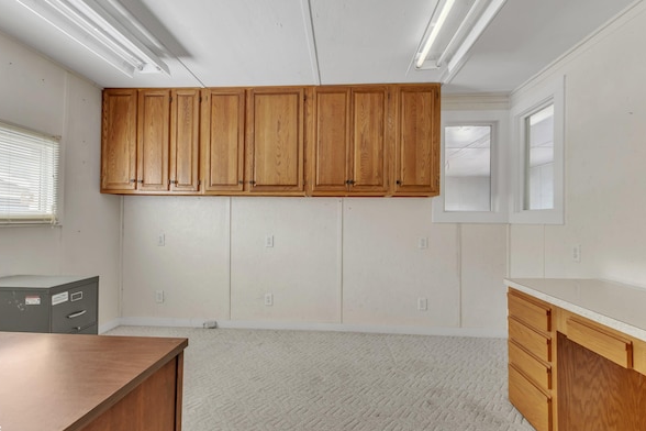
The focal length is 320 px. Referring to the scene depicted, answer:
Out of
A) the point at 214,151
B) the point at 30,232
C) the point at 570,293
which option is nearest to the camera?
the point at 570,293

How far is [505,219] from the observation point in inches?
134

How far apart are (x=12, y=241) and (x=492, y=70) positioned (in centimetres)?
416

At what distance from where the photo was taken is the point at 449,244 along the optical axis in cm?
347

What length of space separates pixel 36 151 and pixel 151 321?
2.04 meters

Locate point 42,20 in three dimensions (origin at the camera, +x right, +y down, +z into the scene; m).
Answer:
(-1.91, -1.32, 2.16)

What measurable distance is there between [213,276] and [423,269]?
231cm

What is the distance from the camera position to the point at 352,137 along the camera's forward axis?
321 cm

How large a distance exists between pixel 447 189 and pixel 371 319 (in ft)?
5.40

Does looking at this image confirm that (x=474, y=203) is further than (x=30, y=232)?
Yes

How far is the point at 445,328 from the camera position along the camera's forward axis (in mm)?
3439

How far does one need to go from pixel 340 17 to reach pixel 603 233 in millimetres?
2275

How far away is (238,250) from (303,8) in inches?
95.9

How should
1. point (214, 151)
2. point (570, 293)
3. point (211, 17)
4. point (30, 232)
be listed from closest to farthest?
point (570, 293) → point (211, 17) → point (30, 232) → point (214, 151)

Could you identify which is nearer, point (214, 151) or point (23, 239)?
point (23, 239)

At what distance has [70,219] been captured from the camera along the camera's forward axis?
2957 millimetres

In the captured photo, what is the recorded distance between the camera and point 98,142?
329 cm

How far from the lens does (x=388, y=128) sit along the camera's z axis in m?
3.19

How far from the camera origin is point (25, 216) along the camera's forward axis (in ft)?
8.06

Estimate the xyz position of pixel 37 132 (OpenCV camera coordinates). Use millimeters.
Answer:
(-2284, -664, 2538)

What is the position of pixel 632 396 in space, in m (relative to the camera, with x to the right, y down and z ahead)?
(1.58, 0.93, 1.67)

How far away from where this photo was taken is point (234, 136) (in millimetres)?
3270

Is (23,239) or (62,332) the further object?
(23,239)
